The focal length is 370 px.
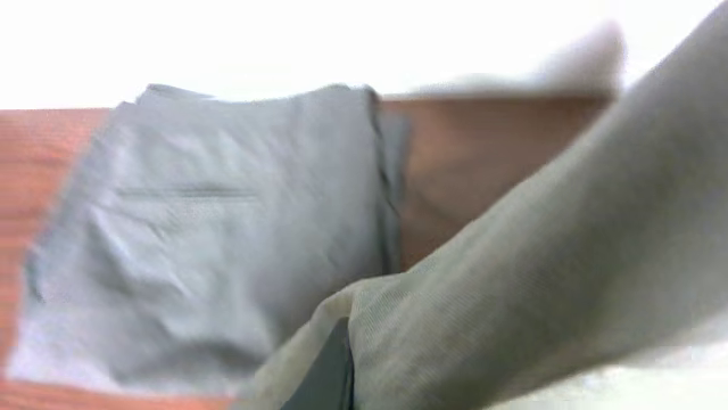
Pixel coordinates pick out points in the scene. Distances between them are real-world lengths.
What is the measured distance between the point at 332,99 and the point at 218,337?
0.657 ft

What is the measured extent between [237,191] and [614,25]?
290 mm

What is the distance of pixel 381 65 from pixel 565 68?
0.460ft

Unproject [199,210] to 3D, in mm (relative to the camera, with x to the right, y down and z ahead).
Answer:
(-132, 3, 290)

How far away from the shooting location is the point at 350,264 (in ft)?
0.845

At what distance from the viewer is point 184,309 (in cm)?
26.6

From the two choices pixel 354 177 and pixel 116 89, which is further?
pixel 116 89

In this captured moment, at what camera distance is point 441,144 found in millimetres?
314

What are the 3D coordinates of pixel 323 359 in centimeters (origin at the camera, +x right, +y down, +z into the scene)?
(-0.8, 2.9, 7.1)

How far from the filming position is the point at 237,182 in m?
0.295

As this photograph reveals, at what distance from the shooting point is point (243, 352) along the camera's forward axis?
255mm

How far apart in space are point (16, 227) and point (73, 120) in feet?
0.411

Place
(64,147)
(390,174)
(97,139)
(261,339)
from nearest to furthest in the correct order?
(261,339) < (390,174) < (97,139) < (64,147)

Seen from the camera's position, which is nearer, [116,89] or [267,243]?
[267,243]

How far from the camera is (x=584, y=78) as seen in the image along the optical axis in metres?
0.283

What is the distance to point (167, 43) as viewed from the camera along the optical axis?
0.303 m

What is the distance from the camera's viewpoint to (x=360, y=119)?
0.289 meters
